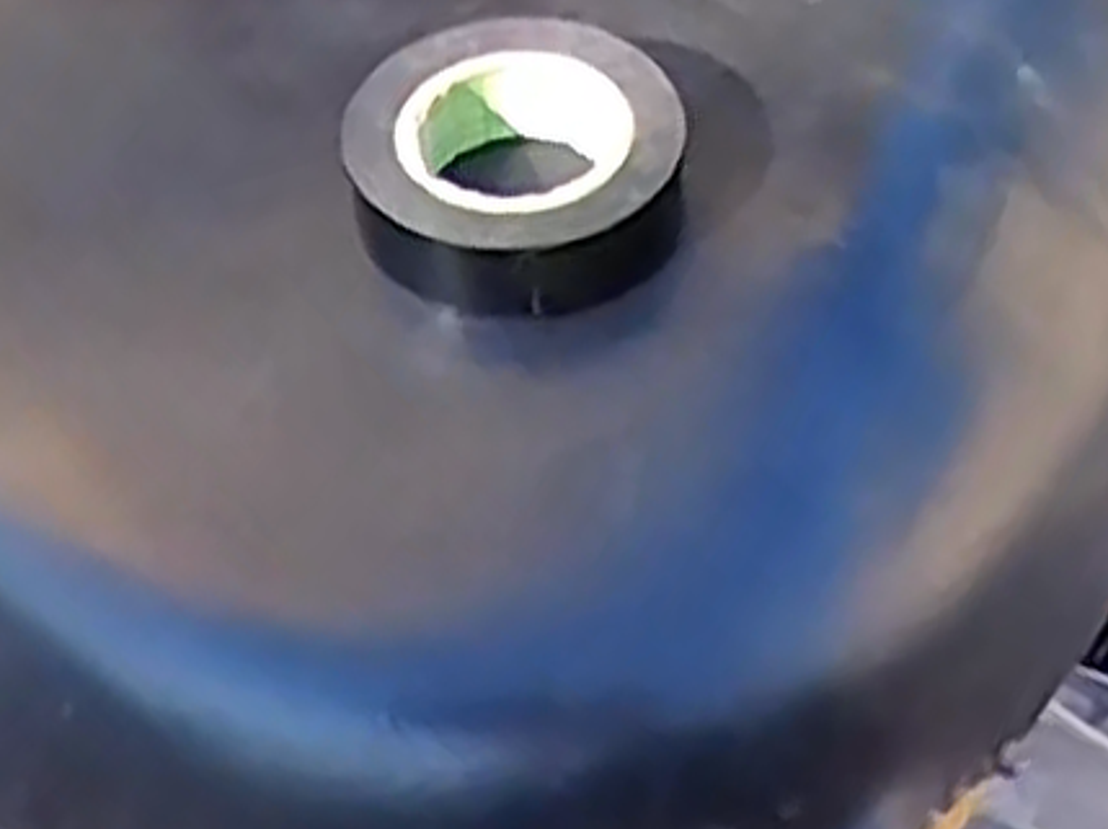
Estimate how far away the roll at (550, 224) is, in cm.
29.4
